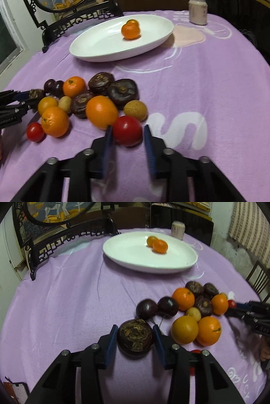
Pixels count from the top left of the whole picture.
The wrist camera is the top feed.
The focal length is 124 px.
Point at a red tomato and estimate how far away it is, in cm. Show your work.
Location: (127, 129)
Edge pixels: (123, 115), (131, 146)
Apparent size = √((131 - 123)² + (146 - 115)²) = 32 px
True size ≈ 3.0 cm
Distance = focal length × true size / apparent size = 124 × 3.0 / 32 = 11.6 cm
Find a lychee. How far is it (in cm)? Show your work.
Location: (136, 110)
Edge pixels: (125, 104), (147, 114)
Apparent size = √((147 - 125)² + (114 - 104)²) = 24 px
True size ≈ 2.6 cm
Distance = focal length × true size / apparent size = 124 × 2.6 / 24 = 13.4 cm
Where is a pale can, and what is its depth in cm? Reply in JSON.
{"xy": [198, 11], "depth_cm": 26.6}
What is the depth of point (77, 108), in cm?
15.0
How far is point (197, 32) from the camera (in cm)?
26.0
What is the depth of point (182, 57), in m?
0.20
